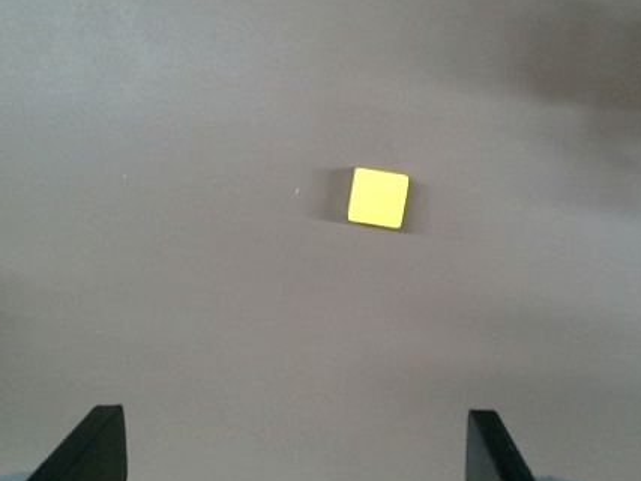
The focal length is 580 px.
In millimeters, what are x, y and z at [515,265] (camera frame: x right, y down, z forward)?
(200, 25, 590)

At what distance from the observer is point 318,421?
622 millimetres

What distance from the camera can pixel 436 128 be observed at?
1.876 feet

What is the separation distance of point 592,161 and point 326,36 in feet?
0.964

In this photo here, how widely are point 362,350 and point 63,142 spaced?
0.370 m

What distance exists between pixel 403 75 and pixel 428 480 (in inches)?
16.71

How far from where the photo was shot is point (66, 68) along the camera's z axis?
1.889 feet

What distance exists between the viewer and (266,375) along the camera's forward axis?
0.616 m

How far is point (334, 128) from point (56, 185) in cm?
28.7

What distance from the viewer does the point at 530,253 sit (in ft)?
1.927

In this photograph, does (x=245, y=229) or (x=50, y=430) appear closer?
(x=245, y=229)

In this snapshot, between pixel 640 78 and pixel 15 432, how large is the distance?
74.3 cm

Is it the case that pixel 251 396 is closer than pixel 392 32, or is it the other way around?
pixel 392 32

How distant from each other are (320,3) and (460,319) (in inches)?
13.66

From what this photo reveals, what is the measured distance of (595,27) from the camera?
55.1cm

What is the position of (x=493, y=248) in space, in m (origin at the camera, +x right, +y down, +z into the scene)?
(0.176, 0.008, 0.588)

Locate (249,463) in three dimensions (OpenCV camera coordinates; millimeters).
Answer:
(-75, 237, 632)

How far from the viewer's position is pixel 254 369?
616 mm

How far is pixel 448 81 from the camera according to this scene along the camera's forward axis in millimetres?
565

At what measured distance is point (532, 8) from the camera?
21.69 inches

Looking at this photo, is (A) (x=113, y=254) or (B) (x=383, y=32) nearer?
(B) (x=383, y=32)
